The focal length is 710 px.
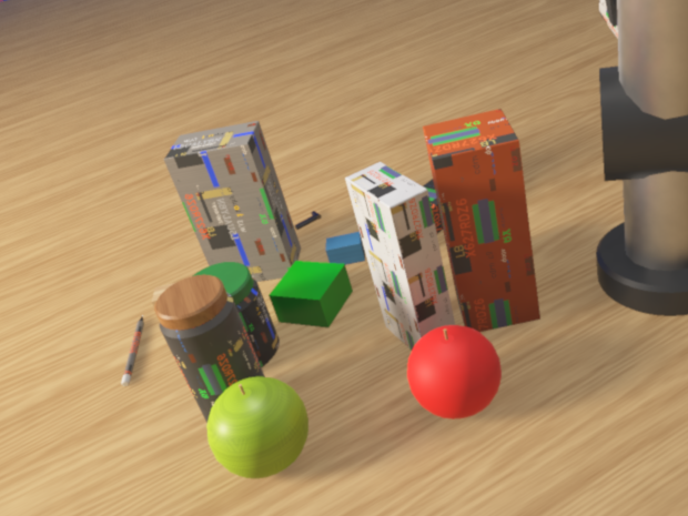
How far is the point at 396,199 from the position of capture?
586mm

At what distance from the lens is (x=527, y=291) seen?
2.187ft

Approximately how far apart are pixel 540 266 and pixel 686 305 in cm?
16.2

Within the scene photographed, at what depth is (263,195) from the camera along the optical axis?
79.6 cm

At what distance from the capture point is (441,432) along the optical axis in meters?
0.602

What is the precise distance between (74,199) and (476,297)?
0.804 meters

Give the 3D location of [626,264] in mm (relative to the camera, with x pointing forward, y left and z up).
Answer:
(667, -270, -6)

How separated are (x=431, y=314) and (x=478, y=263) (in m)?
0.064

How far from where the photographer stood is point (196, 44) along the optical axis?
1.886 meters

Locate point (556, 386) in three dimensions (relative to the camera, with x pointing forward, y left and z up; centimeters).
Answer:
(61.1, -18.5, -11.2)

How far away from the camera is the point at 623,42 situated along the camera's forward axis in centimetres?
54.0

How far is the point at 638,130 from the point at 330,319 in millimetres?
361

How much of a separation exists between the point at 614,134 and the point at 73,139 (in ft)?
3.921

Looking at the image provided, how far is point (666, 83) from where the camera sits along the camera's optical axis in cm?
53.2

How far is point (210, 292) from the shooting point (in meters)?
0.608

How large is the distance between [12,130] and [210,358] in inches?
49.15

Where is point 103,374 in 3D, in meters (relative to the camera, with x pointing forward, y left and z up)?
(0.789, 0.260, -0.126)

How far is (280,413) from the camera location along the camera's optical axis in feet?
1.890
